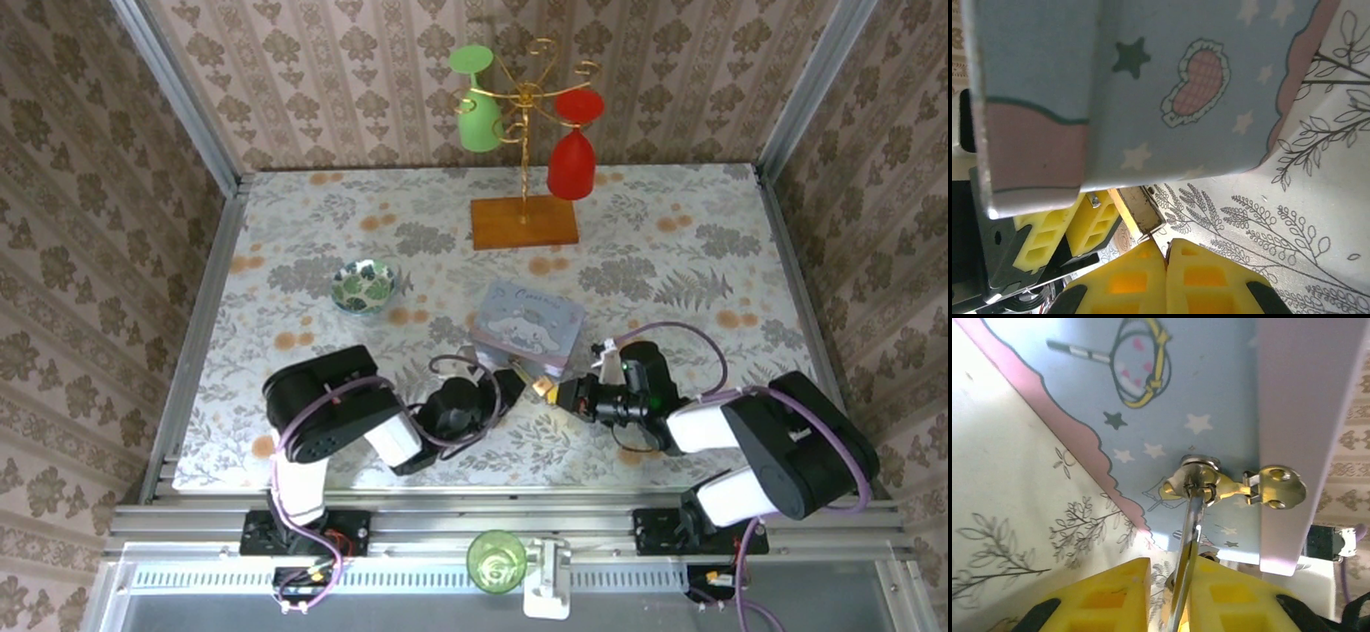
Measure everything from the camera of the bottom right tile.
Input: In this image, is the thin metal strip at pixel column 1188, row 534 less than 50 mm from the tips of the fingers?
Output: Yes
